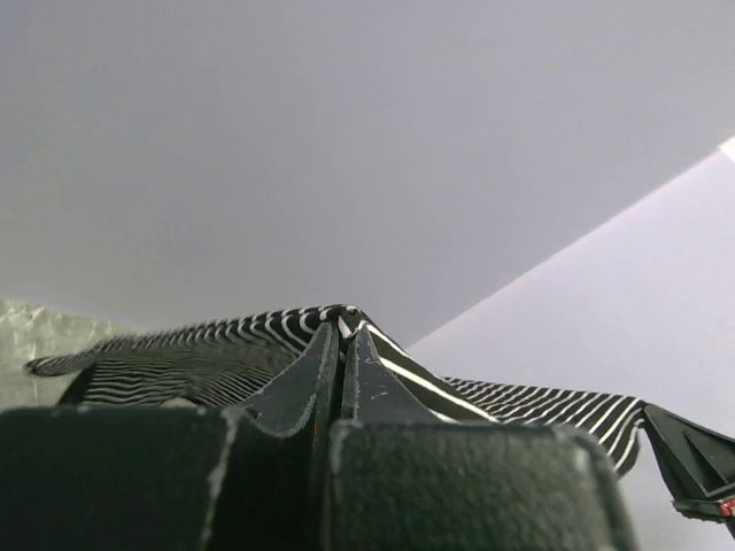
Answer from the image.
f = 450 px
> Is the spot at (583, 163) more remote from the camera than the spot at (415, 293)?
nope
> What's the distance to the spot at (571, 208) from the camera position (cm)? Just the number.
79.8
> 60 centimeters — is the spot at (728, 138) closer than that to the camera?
nope
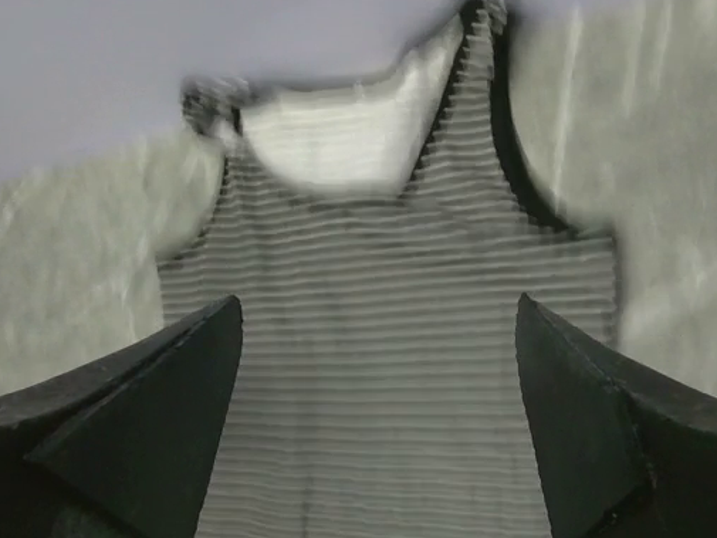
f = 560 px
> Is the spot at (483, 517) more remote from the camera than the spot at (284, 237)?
nope
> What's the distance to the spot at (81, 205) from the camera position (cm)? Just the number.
61.3
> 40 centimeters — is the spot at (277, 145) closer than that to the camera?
nope
